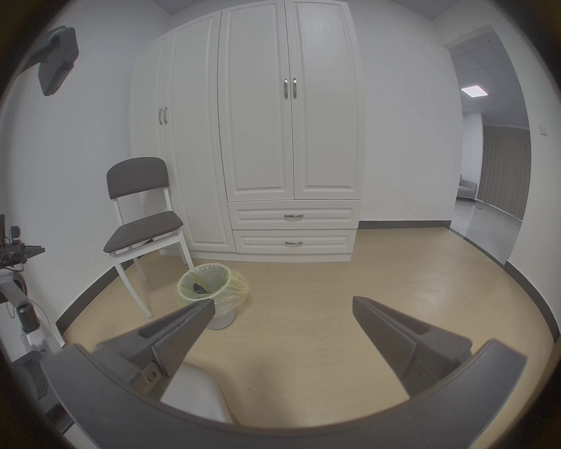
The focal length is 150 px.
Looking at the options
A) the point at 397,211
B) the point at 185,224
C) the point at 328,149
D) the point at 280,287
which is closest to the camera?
the point at 328,149

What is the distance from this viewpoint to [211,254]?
107.1 cm

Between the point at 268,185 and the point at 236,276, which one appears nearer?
the point at 236,276

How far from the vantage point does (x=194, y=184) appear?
0.856 metres

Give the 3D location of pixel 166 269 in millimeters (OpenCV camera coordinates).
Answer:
(-868, 341, 958)

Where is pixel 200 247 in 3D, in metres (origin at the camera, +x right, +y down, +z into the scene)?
(-0.606, 0.168, 1.050)

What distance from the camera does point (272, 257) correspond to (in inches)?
40.45

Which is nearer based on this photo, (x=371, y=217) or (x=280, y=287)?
(x=280, y=287)

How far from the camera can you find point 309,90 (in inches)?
23.96

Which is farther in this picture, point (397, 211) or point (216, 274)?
point (397, 211)

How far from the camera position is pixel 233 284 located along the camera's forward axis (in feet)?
1.835

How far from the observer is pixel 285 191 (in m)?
0.839

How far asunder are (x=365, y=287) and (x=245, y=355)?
0.710 metres

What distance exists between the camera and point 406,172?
1.182 metres

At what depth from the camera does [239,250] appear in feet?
3.371

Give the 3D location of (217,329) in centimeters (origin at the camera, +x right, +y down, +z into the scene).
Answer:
(-29.0, 47.5, 57.6)

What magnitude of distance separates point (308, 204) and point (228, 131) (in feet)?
1.994

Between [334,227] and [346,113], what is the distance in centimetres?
64.7

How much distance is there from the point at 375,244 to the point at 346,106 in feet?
3.528

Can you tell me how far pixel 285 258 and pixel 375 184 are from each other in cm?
109.6

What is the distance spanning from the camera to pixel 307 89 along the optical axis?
60.7cm

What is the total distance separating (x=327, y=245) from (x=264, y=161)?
0.634 metres

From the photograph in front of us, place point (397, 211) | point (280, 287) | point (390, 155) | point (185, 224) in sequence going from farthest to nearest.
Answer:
1. point (397, 211)
2. point (390, 155)
3. point (185, 224)
4. point (280, 287)
